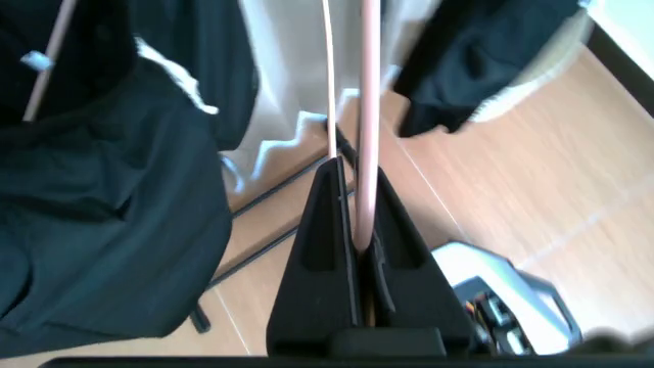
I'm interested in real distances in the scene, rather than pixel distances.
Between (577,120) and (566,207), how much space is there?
1.131 ft

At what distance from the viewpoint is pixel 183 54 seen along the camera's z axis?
36.5 centimetres

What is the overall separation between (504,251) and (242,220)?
94.5 centimetres

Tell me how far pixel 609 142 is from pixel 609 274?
477 millimetres

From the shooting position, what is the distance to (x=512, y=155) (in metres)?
1.23

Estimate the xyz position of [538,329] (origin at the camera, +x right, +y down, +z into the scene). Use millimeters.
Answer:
(540, 369, 827)

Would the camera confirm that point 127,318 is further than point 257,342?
No

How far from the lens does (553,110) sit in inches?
49.51

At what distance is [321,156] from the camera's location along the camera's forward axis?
50.03 inches

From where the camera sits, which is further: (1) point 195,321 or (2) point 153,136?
(1) point 195,321

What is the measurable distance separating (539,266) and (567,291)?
0.12 m

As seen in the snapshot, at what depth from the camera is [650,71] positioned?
1166 millimetres

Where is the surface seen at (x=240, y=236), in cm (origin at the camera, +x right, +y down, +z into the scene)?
(-31.1, 19.8, 123.7)

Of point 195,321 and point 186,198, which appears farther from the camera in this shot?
point 195,321

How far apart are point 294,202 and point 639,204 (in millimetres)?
1211

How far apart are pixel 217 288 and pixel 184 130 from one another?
3.096 ft

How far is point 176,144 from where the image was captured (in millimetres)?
363

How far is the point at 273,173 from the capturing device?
50.30 inches

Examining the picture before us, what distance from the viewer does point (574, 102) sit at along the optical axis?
1.26 m

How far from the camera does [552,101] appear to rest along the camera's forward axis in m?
1.27

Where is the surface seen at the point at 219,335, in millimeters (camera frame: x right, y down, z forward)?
(-363, 527, 1142)
